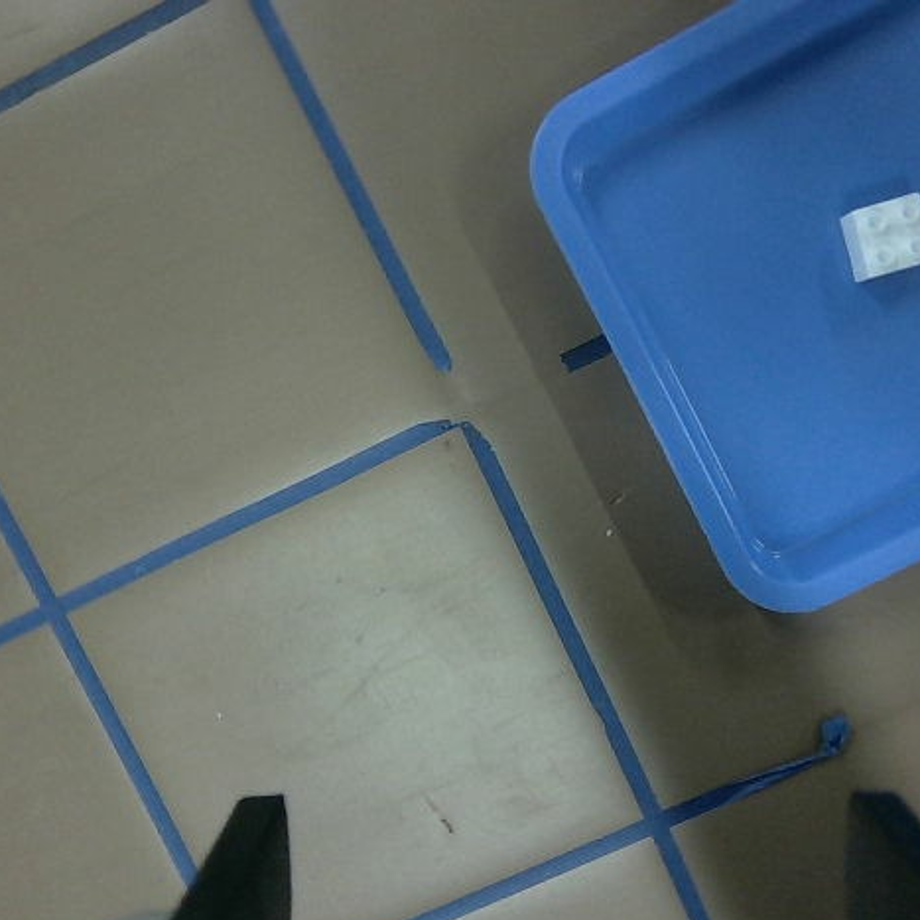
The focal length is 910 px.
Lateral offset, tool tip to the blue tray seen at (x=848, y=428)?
Looks like 0.159m to the right.
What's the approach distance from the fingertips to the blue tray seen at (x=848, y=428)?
0.308m ahead.
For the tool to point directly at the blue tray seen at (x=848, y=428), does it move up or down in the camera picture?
Move the hand up.
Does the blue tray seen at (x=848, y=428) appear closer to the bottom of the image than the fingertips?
No.
